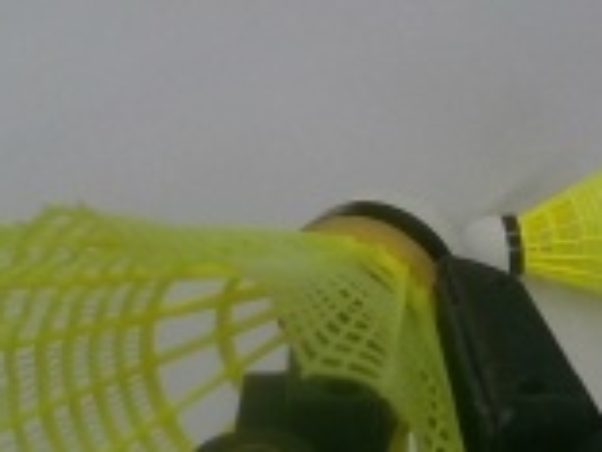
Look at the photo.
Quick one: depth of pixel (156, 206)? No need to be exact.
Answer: 34cm
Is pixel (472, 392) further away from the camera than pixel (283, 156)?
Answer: No
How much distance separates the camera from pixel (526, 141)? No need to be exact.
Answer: 41cm
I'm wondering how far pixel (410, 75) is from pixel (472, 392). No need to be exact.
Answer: 35cm
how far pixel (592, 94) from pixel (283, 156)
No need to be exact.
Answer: 18cm
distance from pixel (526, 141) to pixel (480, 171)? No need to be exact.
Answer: 4cm
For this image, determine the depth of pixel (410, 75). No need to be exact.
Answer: 42cm
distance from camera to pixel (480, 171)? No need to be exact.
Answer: 39cm
